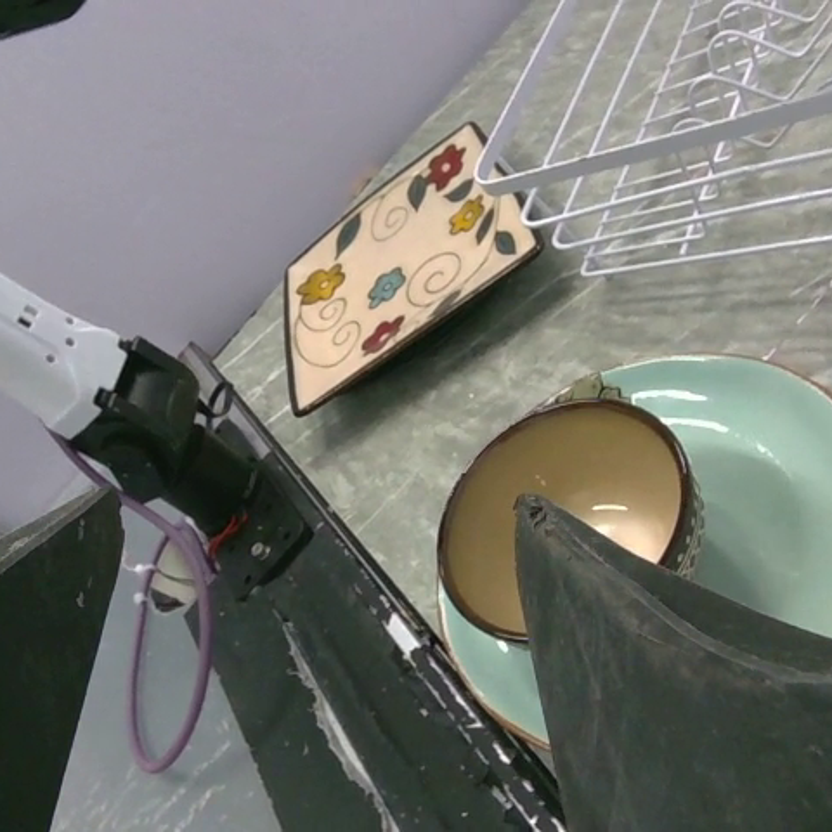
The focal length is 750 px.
How far ahead, along the approach direction, is the pale green round plate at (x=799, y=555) from the gripper fingers?
(1) 6.8 cm (2) 4.2 cm (3) 11.2 cm

(1)

How far ahead, along the approach direction, is the brown bowl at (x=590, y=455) from the gripper fingers?
(1) 6.2 cm (2) 12.3 cm

(2)

how much left or right till im lined up with the pale green round plate
(1) left: 19.0 cm (2) right: 19.0 cm

(2)

What's the left-right separation from the fingertips to the brown bowl?
(1) right: 11.8 cm (2) left: 11.8 cm

(1)

